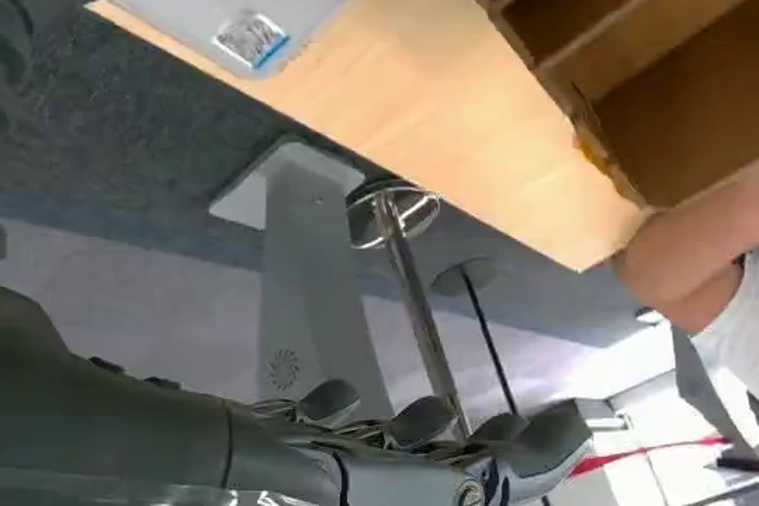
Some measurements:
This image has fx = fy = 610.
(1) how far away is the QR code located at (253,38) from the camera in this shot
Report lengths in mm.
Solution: about 243 millimeters
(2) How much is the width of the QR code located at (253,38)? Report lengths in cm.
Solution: about 2.1 centimeters
